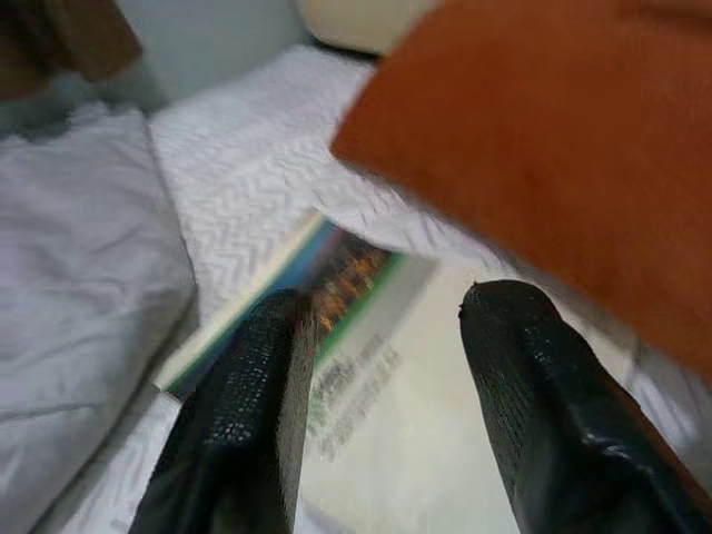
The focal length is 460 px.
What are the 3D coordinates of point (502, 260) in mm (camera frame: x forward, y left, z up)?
(344, -108, 4)

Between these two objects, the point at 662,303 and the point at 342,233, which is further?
the point at 342,233

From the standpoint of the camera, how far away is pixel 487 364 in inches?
3.35

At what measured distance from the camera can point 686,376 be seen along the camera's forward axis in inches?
10.24

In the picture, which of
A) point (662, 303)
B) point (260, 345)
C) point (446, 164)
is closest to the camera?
point (260, 345)

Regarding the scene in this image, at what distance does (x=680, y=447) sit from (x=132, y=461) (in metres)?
0.331

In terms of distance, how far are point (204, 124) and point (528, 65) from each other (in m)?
0.579

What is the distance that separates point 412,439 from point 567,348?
21.5cm

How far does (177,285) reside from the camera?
386 millimetres

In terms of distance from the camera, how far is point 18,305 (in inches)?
16.87

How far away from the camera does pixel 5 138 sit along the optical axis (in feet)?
2.648

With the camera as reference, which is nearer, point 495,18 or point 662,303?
point 662,303

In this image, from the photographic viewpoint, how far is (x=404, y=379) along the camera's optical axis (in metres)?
0.293

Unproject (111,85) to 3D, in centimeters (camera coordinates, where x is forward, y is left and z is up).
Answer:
(84.6, 47.0, 34.3)

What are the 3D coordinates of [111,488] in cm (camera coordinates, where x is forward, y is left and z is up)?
(27.7, 15.4, -13.8)

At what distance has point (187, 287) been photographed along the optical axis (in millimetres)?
395

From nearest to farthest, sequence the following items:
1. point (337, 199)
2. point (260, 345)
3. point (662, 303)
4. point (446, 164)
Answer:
point (260, 345) → point (662, 303) → point (446, 164) → point (337, 199)

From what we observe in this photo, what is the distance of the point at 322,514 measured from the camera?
245 millimetres

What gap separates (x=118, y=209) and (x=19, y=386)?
29.9 cm

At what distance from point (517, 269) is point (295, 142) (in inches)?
14.77

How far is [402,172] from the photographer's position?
416 mm

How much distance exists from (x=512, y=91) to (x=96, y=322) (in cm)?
34.4

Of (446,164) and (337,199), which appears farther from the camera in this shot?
(337,199)
